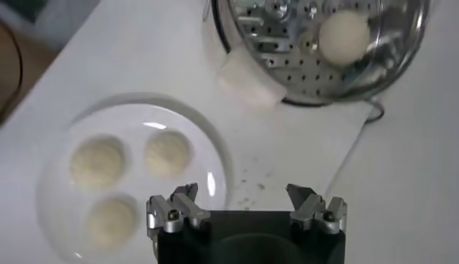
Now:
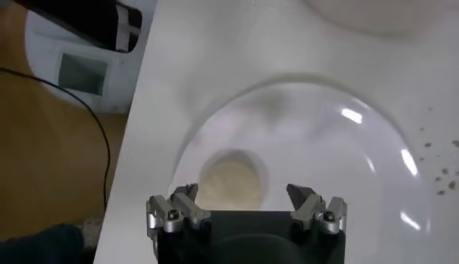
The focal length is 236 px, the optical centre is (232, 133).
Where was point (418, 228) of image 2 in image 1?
hidden
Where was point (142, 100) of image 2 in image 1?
[55, 84]
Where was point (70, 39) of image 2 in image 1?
out of view
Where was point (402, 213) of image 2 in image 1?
hidden
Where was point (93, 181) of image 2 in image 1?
out of view
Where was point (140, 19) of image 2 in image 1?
out of view
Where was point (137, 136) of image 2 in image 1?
[42, 110]
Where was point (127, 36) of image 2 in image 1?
out of view
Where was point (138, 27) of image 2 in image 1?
out of view
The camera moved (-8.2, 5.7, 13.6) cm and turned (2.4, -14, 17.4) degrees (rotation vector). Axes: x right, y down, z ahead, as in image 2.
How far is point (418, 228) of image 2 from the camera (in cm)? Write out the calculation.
Match in image 1: hidden, so can't triangulate
Depth by eye ≈ 29.8 cm
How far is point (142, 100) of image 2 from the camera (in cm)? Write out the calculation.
Match in image 1: (55, 84)
Lens distortion: small
Without the rotation = (55, 84) rotated by (-2.4, 14, -17.4) degrees = (128, 140)
Disparity in y = 140 − 100 = 40 px
Pixels from centre = 140 − 133 = 7 px
Depth = (focal length × move down − pixels from centre × move ahead) / disparity = (236 × 5.7 − 7 × 13.6) / 40 = (1345.2 − 95.2) / 40 = 1250 / 40 = 31.2 cm
